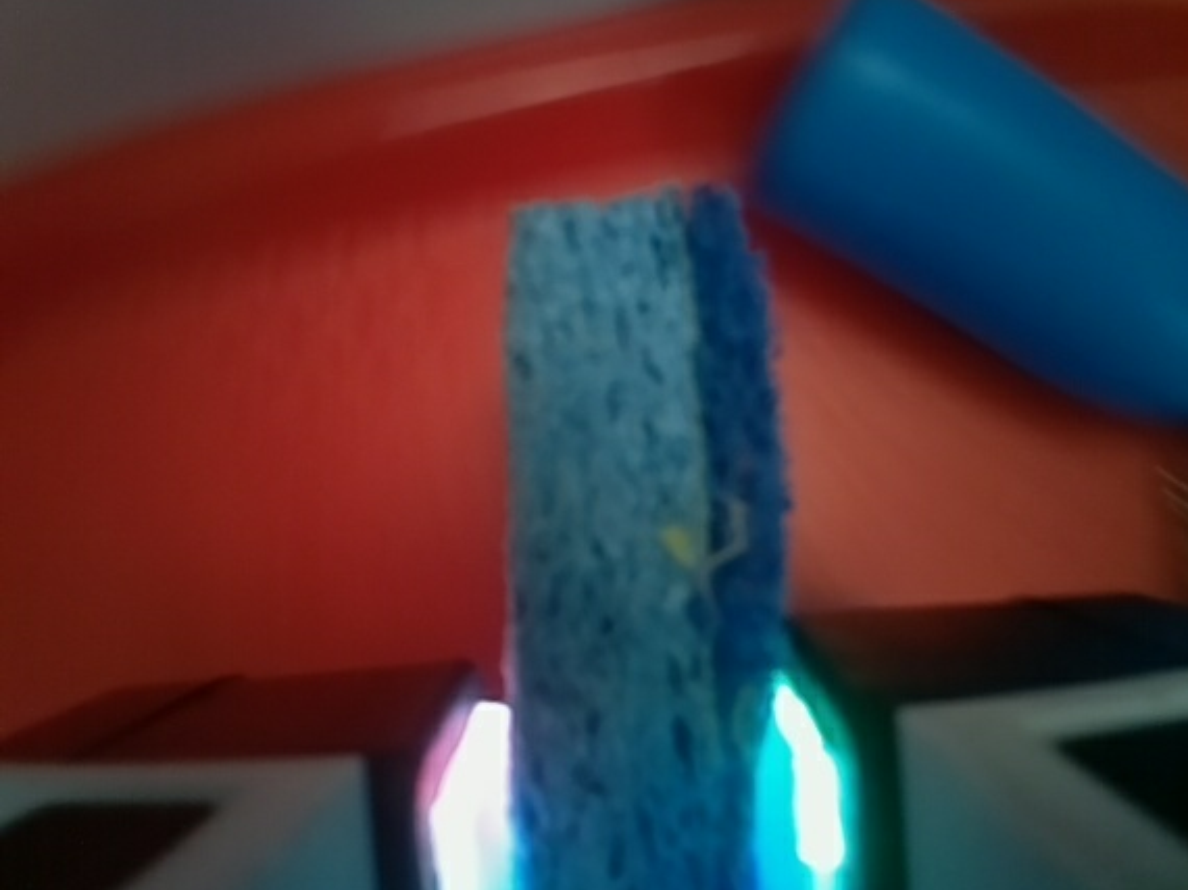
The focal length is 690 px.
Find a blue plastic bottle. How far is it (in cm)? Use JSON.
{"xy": [920, 153], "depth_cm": 9.9}
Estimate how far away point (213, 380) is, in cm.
11.7
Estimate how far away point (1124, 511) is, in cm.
12.7
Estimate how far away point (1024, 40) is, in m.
0.119
